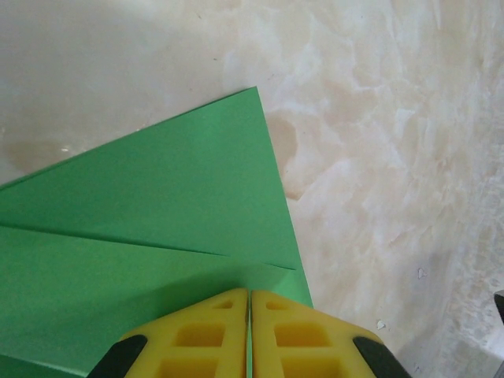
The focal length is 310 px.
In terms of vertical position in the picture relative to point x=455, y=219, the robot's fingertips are further down.
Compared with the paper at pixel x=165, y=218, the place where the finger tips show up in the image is lower.
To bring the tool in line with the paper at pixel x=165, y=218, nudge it left.
